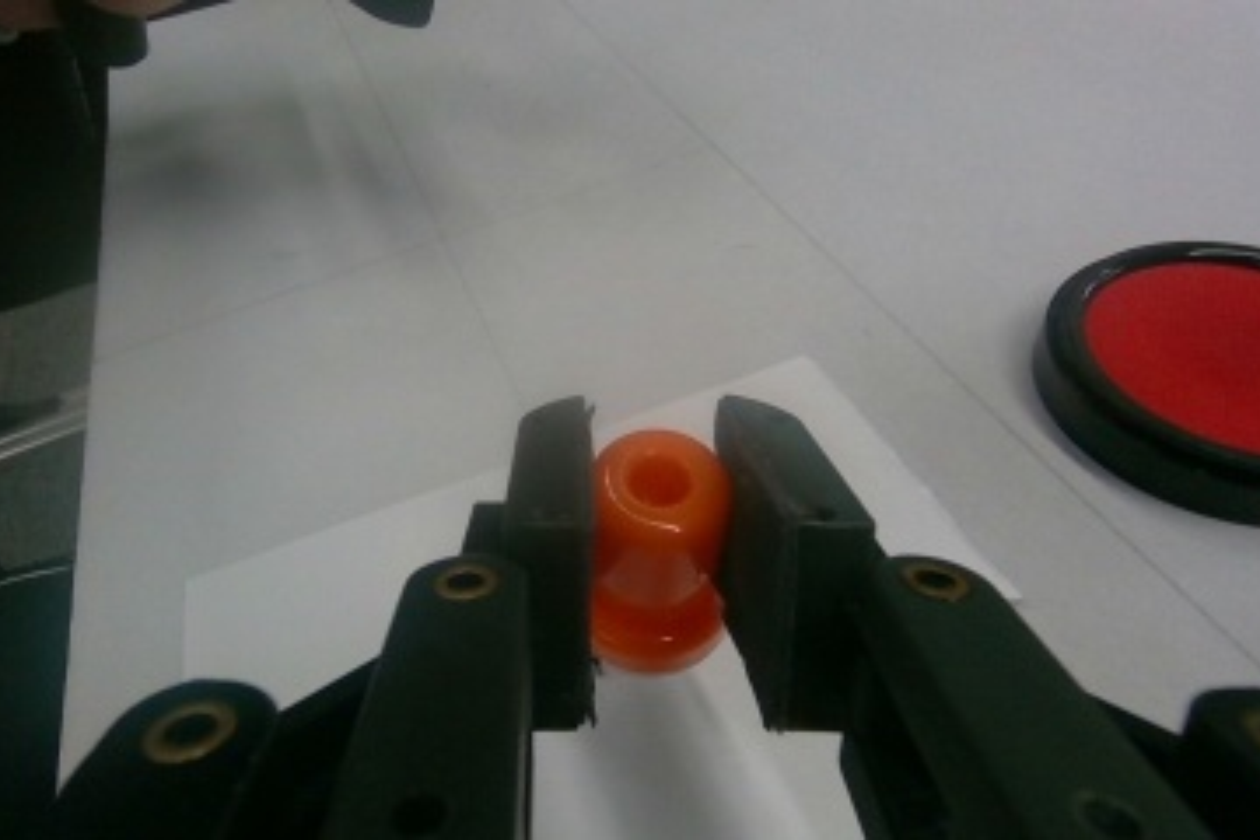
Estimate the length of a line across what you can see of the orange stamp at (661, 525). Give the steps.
True span ≈ 2.9 cm
Endpoints: (657, 671), (664, 433)
Span in the image = √((664 - 657)² + (671 - 433)²) = 238 px
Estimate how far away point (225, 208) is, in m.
0.261
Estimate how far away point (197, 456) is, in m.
0.188
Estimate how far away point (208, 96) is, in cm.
31.9
